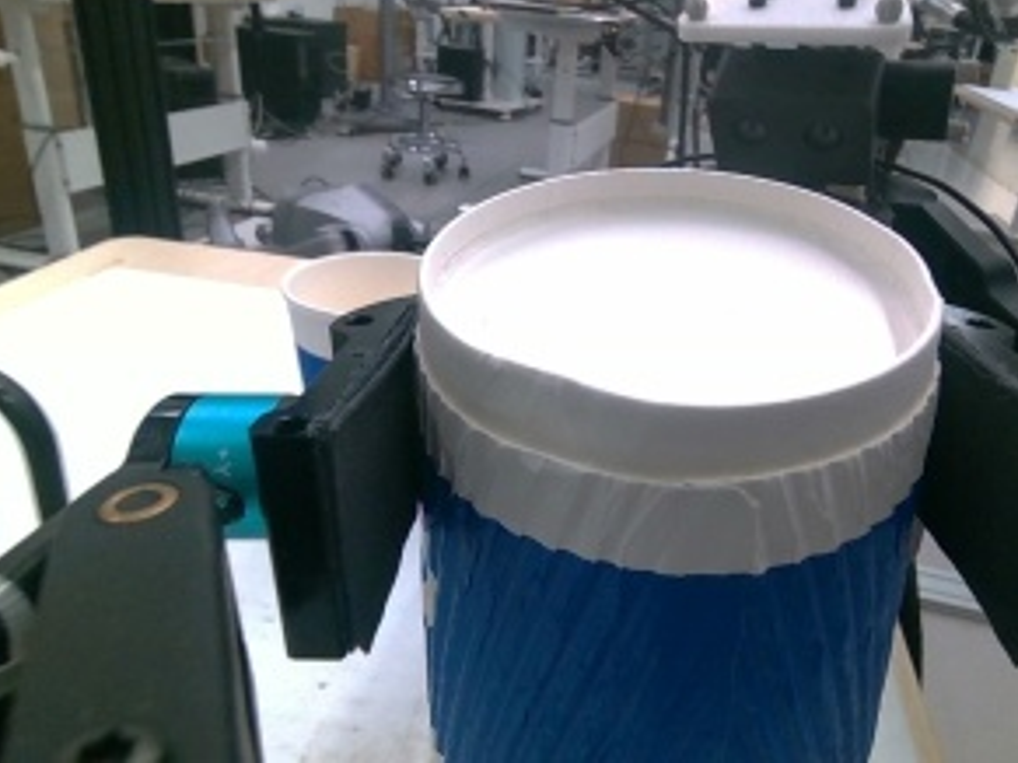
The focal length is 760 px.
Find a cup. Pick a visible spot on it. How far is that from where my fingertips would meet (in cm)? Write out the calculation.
Where the fingertips would meet: at (656, 392), depth ≈ 11.4 cm
Cup: at (680, 323), depth ≈ 8.5 cm
Forward = object depth − fingertip depth = 8.5 − 11.4 = -2.9 cm
Right of the fingertips ≈ 0.0 cm
Down from the fingertips ≈ -1.0 cm
Straight-line distance = √(forward² + right² + down²) = √((-2.9)² + 0.0² + (-1.0)²) = 3.1 cm
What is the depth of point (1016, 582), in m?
0.080
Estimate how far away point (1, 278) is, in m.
1.957
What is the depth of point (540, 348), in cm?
7.9
